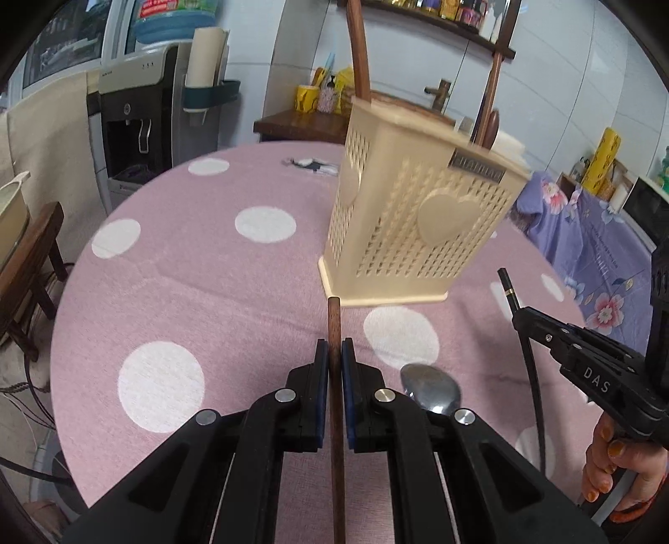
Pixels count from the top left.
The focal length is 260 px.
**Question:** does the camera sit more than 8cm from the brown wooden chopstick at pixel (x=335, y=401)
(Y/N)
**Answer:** Y

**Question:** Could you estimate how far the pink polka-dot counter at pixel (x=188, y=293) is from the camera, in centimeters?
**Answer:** 18.9cm

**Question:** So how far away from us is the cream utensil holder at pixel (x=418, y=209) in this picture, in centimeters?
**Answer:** 15.3cm

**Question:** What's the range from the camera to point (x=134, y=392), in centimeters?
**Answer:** 12.3cm

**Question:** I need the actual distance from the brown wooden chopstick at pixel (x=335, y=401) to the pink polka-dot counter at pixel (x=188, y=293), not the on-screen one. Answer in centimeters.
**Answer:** 15.2cm

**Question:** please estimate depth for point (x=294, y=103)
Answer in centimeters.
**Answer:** 80.6cm

